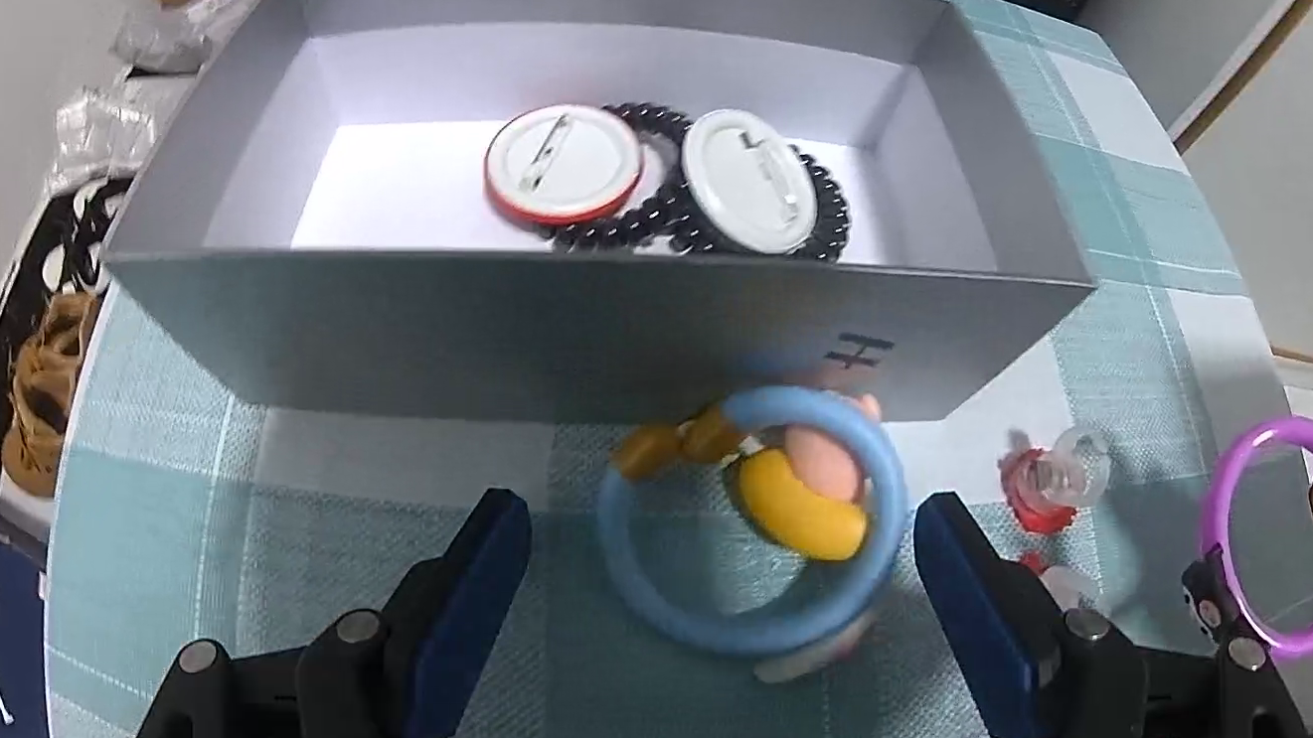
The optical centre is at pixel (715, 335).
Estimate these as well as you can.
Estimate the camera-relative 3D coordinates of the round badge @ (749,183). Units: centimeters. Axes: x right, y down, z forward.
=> (0.8, -4.2, 15.4)
